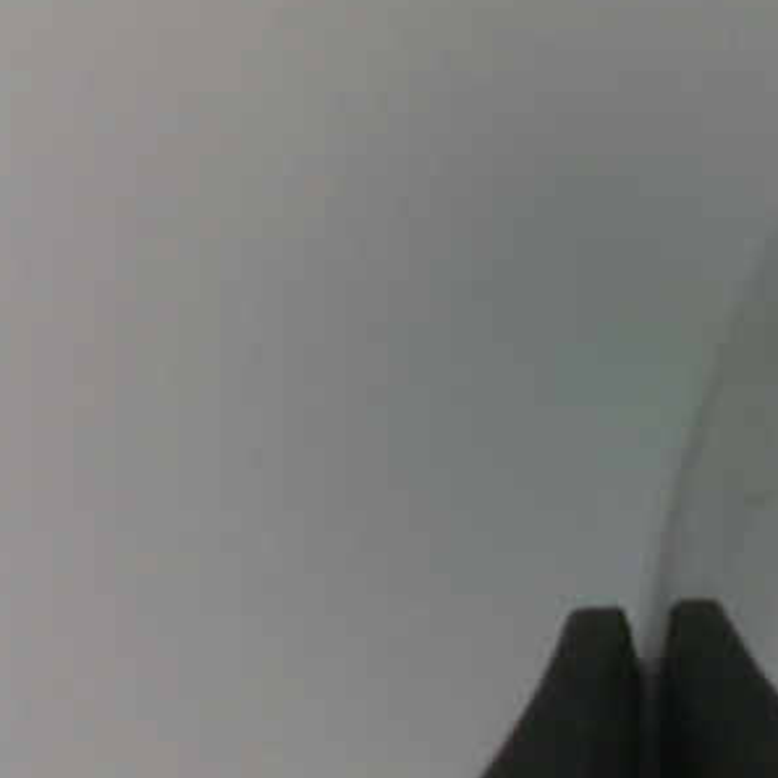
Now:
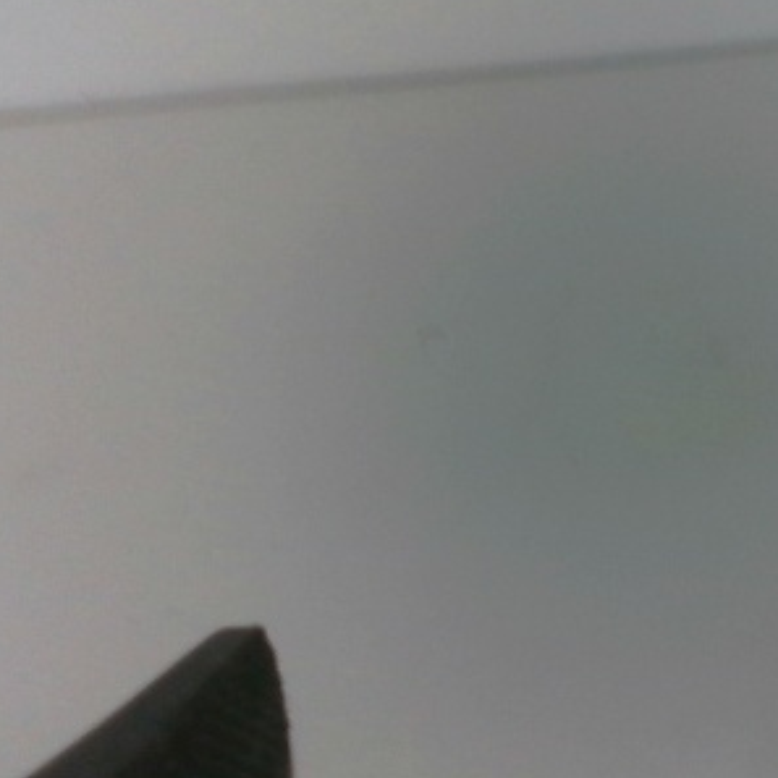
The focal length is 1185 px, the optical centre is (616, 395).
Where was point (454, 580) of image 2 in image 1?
[350, 136]
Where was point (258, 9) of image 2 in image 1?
out of view
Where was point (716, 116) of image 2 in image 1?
out of view
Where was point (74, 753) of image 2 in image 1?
on the gripper
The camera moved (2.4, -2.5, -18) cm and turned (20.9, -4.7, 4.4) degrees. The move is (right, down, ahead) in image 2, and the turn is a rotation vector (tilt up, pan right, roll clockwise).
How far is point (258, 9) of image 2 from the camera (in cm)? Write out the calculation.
Same point in image 1: out of view, so can't triangulate
Depth ≈ 46.0 cm
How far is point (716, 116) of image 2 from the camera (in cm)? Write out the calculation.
Same point in image 1: out of view, so can't triangulate
Depth ≈ 54.3 cm
